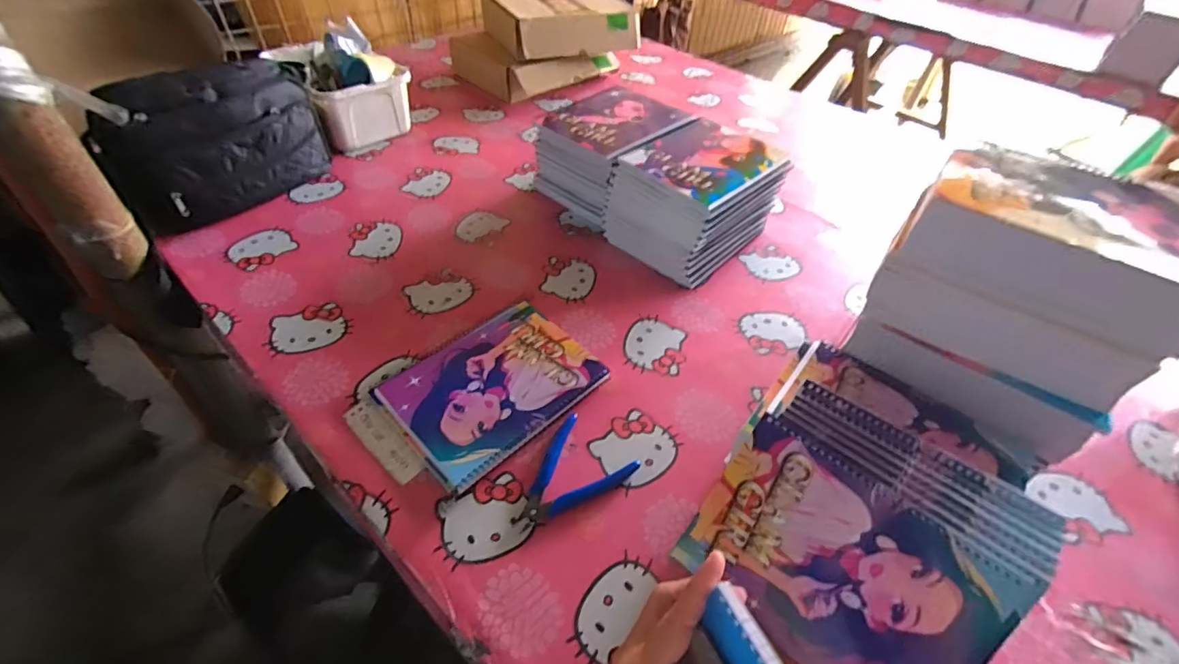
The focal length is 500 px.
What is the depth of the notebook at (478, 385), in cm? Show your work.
Edge pixels: (416, 445), (563, 329)
Real span parallel to the image plane: about 19.9 cm
Span in pixels = sqrt((563 - 416)^2 + (445 - 329)^2) = 187 px
Depth = focal length * real span / span in pixels = 500 * 19.9 / 187 = 53.2 cm
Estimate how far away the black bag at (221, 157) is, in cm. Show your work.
Edge pixels: (104, 174), (314, 104)
Real span parallel to the image plane: about 30.6 cm
Span in pixels = sqrt((314 - 104)^2 + (174 - 104)^2) = 221 px
Depth = focal length * real span / span in pixels = 500 * 30.6 / 221 = 69.2 cm
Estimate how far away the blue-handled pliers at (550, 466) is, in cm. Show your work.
Edge pixels: (512, 522), (641, 463)
Real span parallel to the image plane: about 13.2 cm
Span in pixels = sqrt((641 - 512)^2 + (522 - 463)^2) = 142 px
Depth = focal length * real span / span in pixels = 500 * 13.2 / 142 = 46.5 cm
